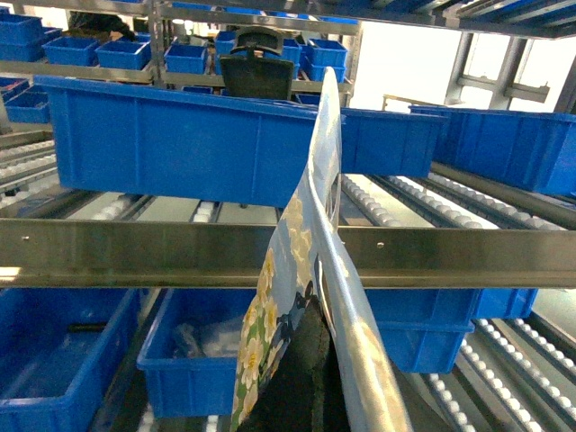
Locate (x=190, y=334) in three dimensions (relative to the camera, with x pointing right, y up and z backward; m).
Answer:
(-0.315, -0.344, -1.082)

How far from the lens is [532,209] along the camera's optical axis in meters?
0.802

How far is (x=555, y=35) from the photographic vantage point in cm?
128.1

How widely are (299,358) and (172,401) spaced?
921mm

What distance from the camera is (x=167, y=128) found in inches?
22.79

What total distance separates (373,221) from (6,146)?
1218 mm

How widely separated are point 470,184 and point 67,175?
904mm

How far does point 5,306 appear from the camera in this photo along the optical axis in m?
1.026

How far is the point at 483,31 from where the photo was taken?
4.103 ft

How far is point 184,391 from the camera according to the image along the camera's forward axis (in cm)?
83.6

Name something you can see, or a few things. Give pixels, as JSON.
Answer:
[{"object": "flower gift bag", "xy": [310, 271]}]

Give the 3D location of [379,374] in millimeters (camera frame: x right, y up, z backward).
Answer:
(16, -30, -68)

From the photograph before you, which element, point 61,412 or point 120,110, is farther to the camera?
point 61,412

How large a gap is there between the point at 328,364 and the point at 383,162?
3.081ft

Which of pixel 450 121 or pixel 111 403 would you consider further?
pixel 450 121

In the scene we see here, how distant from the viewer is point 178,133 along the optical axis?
1.918 ft

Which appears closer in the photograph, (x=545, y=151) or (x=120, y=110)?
(x=120, y=110)

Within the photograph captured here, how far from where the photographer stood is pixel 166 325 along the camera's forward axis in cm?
100.4
